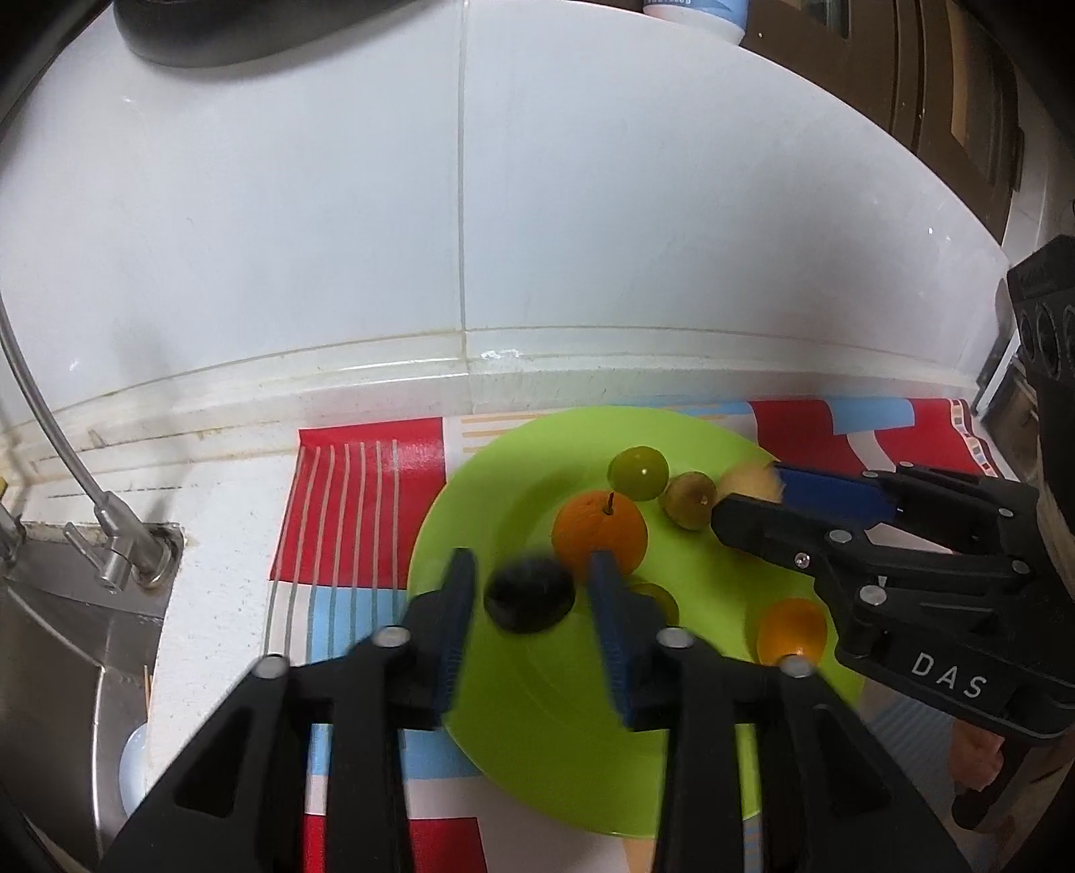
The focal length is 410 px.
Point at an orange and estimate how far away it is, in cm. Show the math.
Location: (595, 520)
Opposite edges: (552, 540), (646, 529)
Size in the image = sqrt((646 - 552)**2 + (540 - 529)**2) = 95 px
True size ~ 4.0 cm
Distance = focal length * true size / size in the image = 410 * 4.0 / 95 = 17.3 cm
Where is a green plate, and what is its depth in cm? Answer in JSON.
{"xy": [531, 716], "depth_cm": 12.8}
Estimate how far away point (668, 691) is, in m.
0.065
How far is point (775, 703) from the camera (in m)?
0.056
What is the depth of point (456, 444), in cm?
22.2
